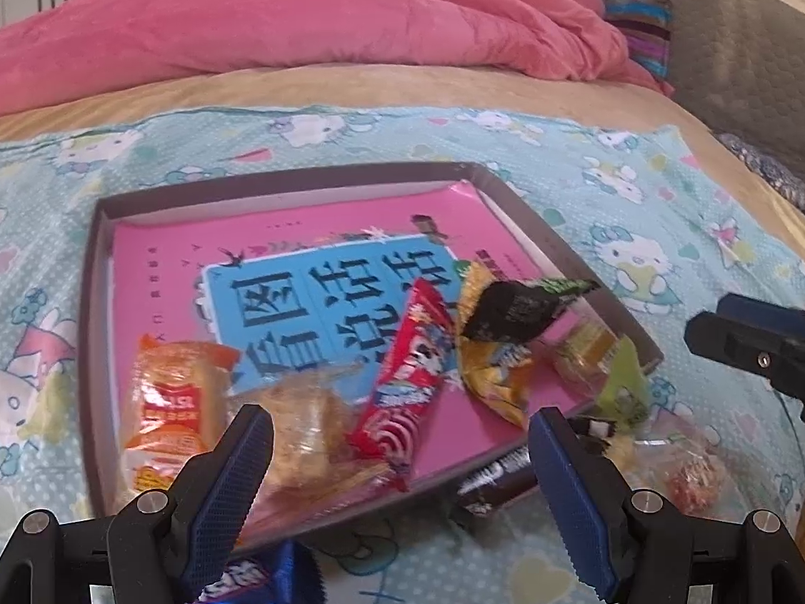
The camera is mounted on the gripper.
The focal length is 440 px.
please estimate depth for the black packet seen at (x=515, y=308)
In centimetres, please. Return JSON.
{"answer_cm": 20.9}
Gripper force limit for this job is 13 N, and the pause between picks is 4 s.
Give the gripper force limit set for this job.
13 N
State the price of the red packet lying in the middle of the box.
The photo doesn't show what that packet cost.
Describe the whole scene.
A shallow box with a pink and blue inside printed with Chinese characters sits on a light blue cartoon-patterned cloth on a bed. Several wrapped snacks lie in the box and more lie outside it, with dark gripper fingers in the foreground. Pink bedding is bunched up at the back.
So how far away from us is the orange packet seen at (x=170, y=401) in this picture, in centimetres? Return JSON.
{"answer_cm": 15.9}
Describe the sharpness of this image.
Slightly soft and grainy.
